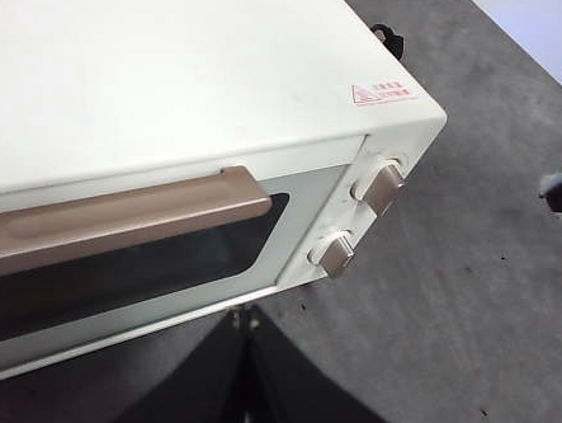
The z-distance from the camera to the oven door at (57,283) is 11.7 in.
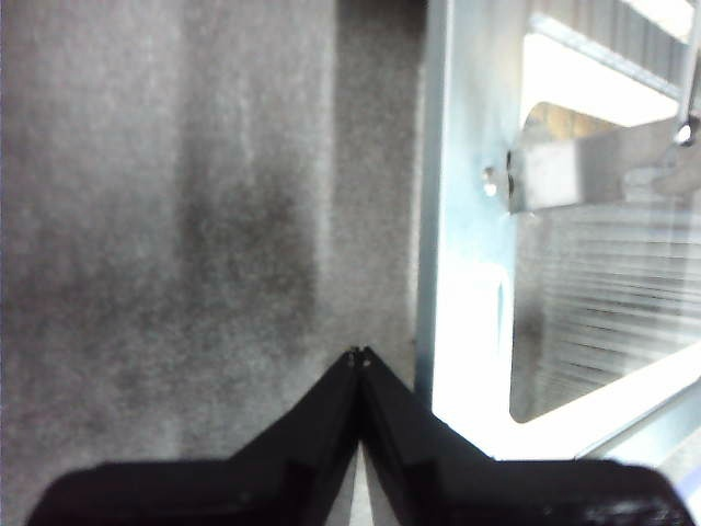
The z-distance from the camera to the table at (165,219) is 4.3 in.
